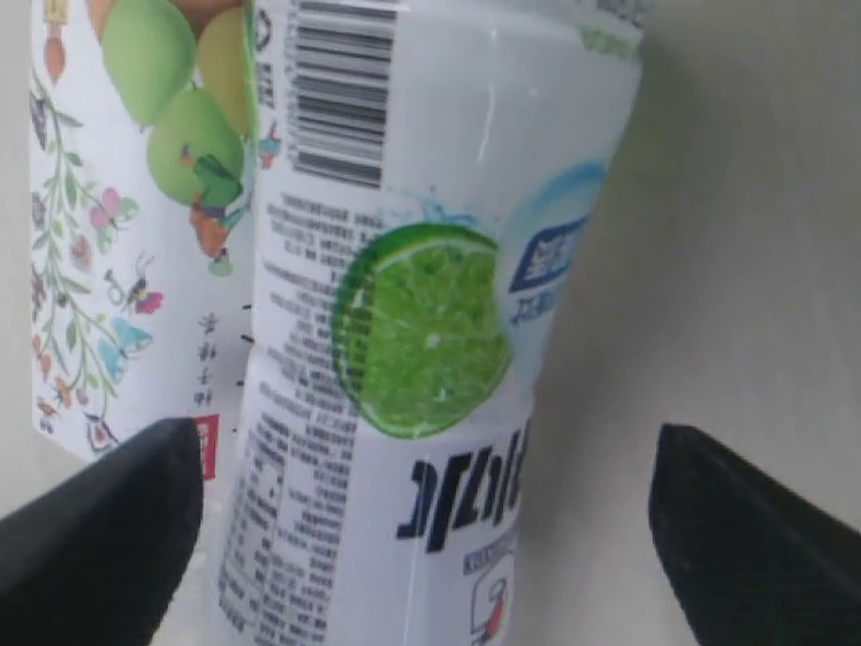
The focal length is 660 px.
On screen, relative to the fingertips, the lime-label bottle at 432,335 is higher.
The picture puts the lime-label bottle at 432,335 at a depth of 10.5 cm.
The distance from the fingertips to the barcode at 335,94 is 6.7 cm.
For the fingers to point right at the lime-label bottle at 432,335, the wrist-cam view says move up.
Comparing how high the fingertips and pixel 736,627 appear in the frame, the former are higher.
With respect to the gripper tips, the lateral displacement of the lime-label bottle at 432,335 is 0.1 cm left.
